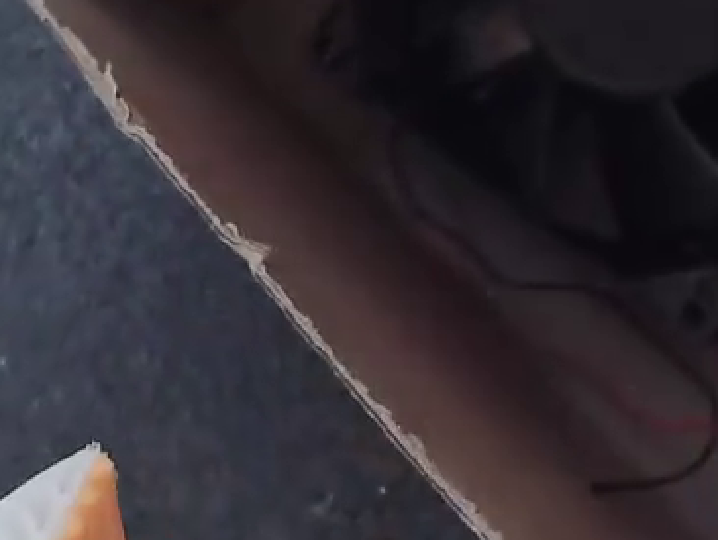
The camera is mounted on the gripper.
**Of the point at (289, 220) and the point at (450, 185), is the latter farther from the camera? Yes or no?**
yes

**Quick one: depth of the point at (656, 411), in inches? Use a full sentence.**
From where the picture was taken, the point at (656, 411) is about 7.8 in away.

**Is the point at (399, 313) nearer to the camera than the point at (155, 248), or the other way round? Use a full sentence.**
The nearer to the camera, of the point at (155, 248) and the point at (399, 313), is the point at (399, 313).

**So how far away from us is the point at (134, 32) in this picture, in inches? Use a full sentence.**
Relative to the camera, the point at (134, 32) sits at a depth of 7.2 in.

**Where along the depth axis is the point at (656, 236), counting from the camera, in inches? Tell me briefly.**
The camera depth at the point at (656, 236) is 7.3 in.

